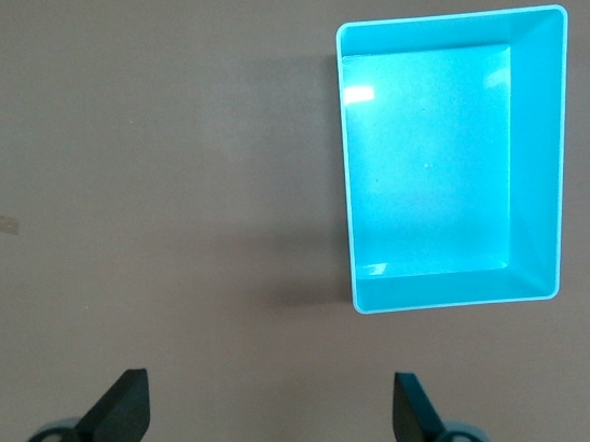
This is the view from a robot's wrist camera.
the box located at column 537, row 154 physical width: 252 mm
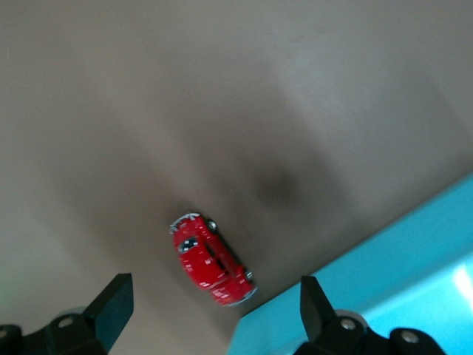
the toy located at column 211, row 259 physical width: 50 mm
